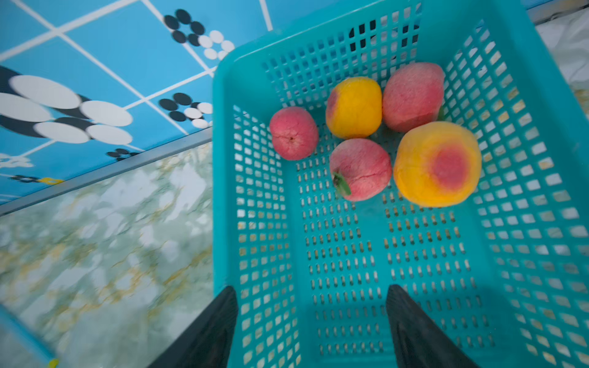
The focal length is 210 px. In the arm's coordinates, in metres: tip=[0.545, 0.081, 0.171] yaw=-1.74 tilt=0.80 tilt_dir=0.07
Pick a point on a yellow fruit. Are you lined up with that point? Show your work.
Yellow fruit: at (354, 101)
Where the gripper would land if lowered vertically: (338, 269)
Gap right in the image ~ 0.029 m
Gap up in the image ~ 0.156 m
Image right, in the arm's axes = (cos(yaw), sin(yaw)) = (cos(-1.74), sin(-1.74)) = (-0.168, -0.986)
Image up, in the arm's axes = (-sin(yaw), cos(yaw)) = (0.986, -0.168)
Move = gap right * image right + gap up * image up = 0.029 * (-0.168, -0.986) + 0.156 * (0.986, -0.168) = (0.149, -0.055) m
New position = tip + move = (0.545, 0.081) + (0.149, -0.055) = (0.694, 0.026) m
Length of the move = sqrt(0.149**2 + (-0.055)**2) = 0.159 m
Lined up (within 0.02 m)? 0.159 >= 0.02, so no
